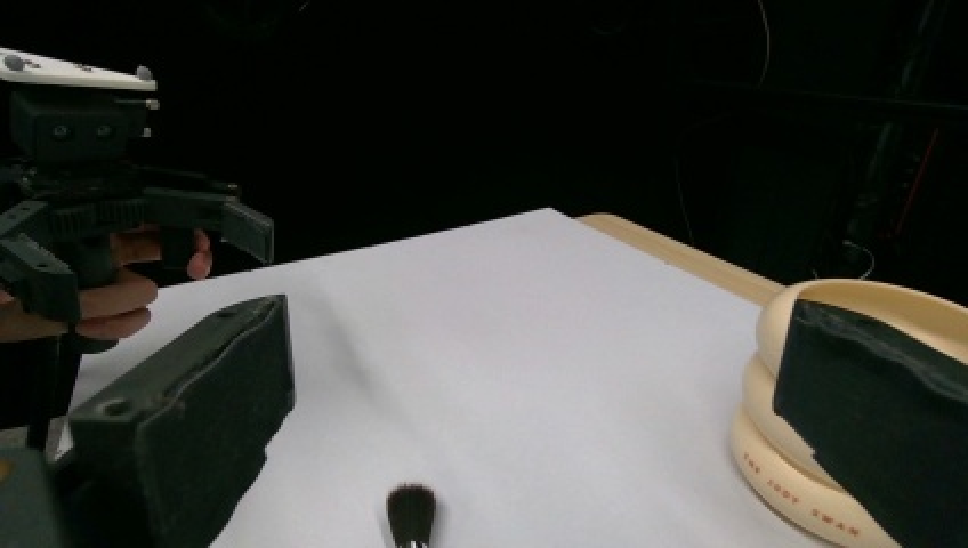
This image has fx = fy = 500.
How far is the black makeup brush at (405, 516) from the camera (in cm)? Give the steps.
Physical size: about 2.1 cm
Endpoints: (389, 516), (432, 516)
Size in pixels = 432 - 389 = 43 px
Distance from the camera = focal length * physical size / size in pixels = 500 * 2.1 / 43 = 24.4 cm
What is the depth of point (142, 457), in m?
0.048
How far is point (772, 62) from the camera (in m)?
1.126
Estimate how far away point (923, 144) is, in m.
1.373
